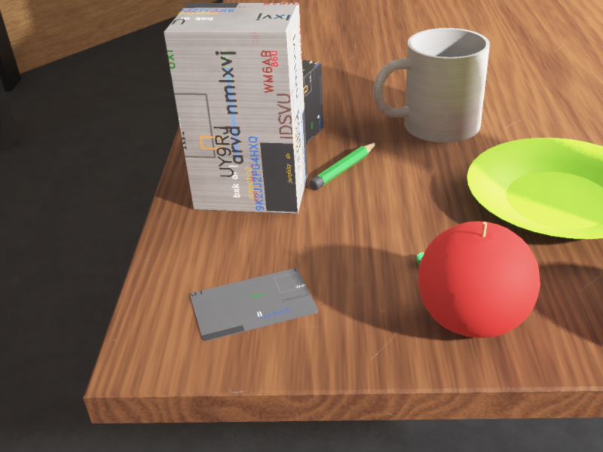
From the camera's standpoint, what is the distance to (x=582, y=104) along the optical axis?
75.4 centimetres

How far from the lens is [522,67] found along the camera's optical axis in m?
0.839

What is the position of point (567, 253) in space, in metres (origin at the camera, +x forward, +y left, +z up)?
(0.550, -0.210, -0.022)

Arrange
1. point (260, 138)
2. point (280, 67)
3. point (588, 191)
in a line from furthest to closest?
point (588, 191), point (260, 138), point (280, 67)

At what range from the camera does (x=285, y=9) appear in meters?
0.555

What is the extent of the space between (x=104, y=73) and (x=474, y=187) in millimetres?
2385

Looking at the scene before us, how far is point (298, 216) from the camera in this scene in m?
0.609

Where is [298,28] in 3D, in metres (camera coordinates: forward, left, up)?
(0.573, 0.002, 0.162)

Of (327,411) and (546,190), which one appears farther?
(546,190)

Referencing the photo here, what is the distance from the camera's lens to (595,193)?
60.8 centimetres

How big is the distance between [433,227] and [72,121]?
205.5 cm

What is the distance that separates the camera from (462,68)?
0.656 metres

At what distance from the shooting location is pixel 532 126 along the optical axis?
720 mm

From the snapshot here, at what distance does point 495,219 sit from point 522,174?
0.239ft

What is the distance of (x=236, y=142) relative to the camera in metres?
0.578

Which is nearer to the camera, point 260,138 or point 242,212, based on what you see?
point 260,138

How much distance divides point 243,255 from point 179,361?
12.1 centimetres
